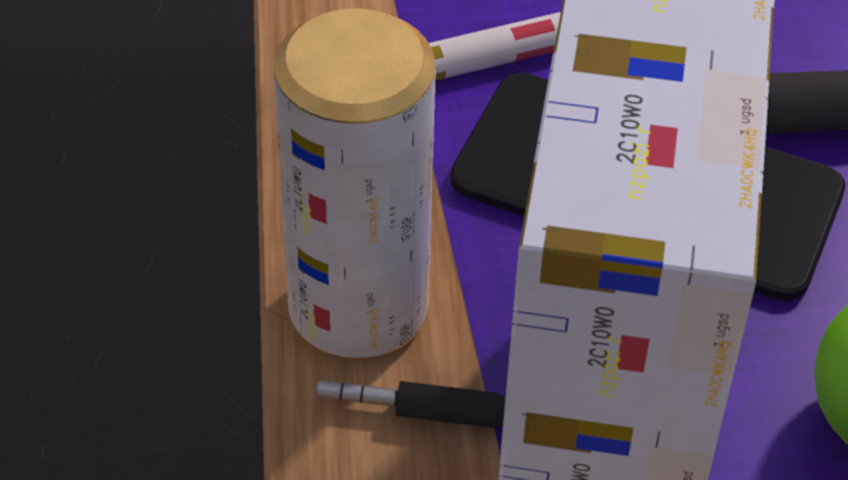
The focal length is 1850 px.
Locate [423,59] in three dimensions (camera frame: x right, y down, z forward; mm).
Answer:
(0, -59, 604)

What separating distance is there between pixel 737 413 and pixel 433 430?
4.40 inches

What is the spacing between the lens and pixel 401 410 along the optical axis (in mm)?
666

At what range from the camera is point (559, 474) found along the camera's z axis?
1.712 feet

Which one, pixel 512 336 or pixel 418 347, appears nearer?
pixel 512 336

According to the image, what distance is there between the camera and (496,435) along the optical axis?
2.195 ft

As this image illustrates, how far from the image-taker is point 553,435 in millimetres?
508

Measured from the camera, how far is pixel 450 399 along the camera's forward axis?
66.4 centimetres

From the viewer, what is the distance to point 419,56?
1.984 ft

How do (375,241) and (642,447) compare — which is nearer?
(642,447)

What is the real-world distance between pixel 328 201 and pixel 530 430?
0.474ft

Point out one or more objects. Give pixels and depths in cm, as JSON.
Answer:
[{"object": "plug", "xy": [425, 401], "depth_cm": 66.4}]

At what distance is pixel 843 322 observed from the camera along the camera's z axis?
64.4 centimetres

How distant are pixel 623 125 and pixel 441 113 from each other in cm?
30.1

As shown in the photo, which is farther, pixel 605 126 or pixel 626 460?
pixel 626 460

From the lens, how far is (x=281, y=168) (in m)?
0.635

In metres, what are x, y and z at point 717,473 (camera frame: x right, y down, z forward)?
(0.105, 0.083, 0.660)

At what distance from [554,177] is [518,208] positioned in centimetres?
26.8
